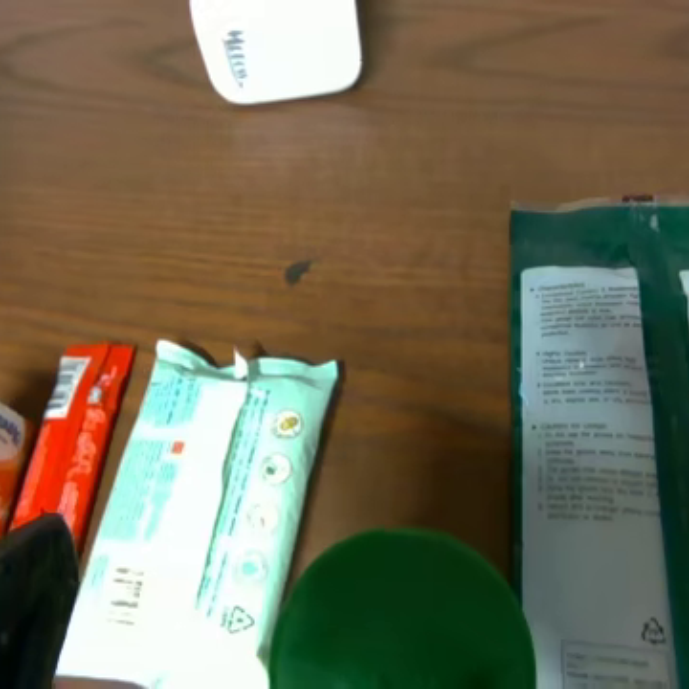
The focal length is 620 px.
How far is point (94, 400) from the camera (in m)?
0.28
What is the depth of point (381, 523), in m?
0.25
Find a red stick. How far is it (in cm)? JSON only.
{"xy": [81, 450], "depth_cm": 26.5}
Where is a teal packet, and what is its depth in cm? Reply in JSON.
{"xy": [203, 506], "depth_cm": 23.5}
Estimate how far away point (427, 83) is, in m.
0.37
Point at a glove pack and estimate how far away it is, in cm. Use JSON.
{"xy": [672, 441], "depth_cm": 23.6}
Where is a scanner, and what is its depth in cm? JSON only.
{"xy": [274, 48], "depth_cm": 34.2}
